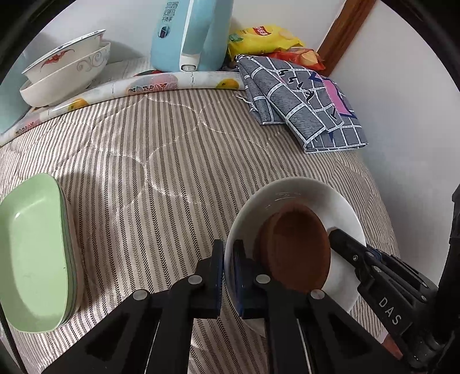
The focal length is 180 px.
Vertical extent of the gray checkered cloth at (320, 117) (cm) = 7.3
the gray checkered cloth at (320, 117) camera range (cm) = 25.3
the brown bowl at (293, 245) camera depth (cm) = 12.3
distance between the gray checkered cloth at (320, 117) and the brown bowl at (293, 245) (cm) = 24.8
